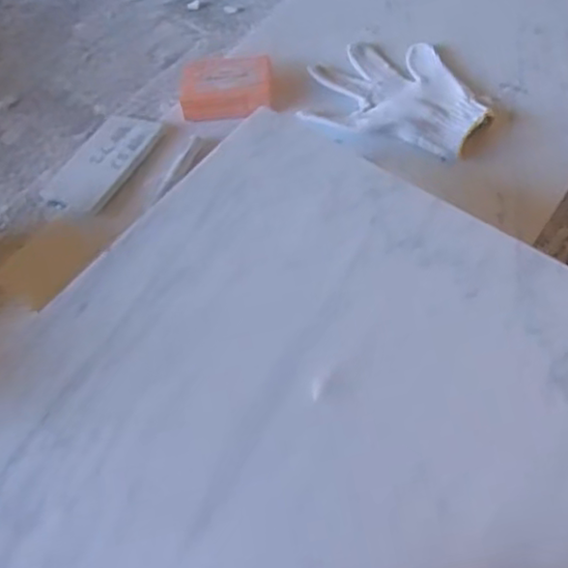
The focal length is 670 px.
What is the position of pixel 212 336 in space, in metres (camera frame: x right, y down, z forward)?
(-0.050, 0.037, 0.475)

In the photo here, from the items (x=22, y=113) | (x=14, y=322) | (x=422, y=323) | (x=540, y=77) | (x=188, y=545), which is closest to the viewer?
(x=188, y=545)

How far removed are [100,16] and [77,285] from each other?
466 mm

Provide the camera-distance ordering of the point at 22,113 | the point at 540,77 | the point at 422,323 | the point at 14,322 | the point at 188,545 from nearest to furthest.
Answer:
the point at 188,545
the point at 422,323
the point at 14,322
the point at 540,77
the point at 22,113

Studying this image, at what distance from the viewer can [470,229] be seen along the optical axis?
1.620 ft

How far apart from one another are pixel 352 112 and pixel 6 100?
0.39 m

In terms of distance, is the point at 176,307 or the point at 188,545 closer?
the point at 188,545

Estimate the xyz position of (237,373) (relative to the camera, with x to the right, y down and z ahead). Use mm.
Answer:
(-31, 61, 460)

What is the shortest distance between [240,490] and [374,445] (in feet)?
0.29

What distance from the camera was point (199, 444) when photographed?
441mm

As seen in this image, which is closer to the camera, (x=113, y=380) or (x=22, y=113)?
(x=113, y=380)

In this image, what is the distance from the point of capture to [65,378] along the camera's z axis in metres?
0.47

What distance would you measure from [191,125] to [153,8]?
9.42 inches

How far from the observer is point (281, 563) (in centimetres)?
39.6

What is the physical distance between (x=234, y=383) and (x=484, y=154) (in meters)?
0.35

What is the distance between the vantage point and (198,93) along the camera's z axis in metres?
0.68

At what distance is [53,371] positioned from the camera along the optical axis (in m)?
0.48

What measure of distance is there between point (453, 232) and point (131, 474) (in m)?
0.28

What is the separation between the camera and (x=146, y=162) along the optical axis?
678 millimetres

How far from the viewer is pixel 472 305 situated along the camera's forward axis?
45.7 cm

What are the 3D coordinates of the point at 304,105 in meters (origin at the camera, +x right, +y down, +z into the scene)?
(0.022, -0.183, 0.689)

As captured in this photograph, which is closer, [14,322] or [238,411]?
[238,411]

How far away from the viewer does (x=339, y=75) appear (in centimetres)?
71.3
